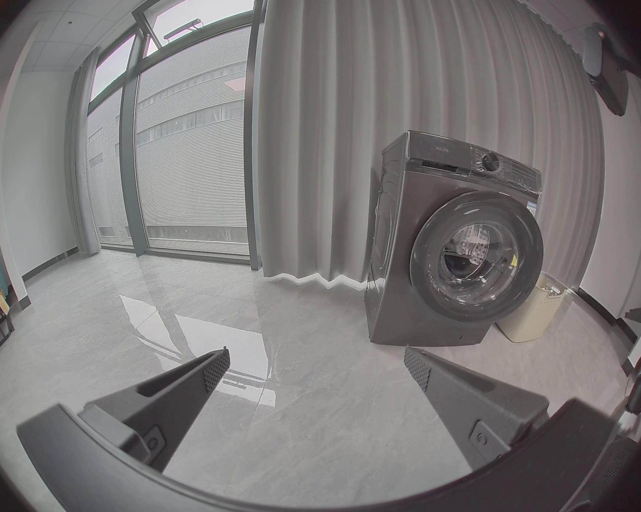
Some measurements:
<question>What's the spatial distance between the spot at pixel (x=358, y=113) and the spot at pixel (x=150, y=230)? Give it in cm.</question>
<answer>218.7 cm</answer>
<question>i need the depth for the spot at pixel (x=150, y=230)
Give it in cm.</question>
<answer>153.3 cm</answer>
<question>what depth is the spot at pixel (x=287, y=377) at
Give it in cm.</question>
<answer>61.2 cm</answer>
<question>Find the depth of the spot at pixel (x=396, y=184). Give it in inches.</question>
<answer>22.6 in</answer>
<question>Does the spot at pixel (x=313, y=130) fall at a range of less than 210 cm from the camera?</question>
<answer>Yep</answer>
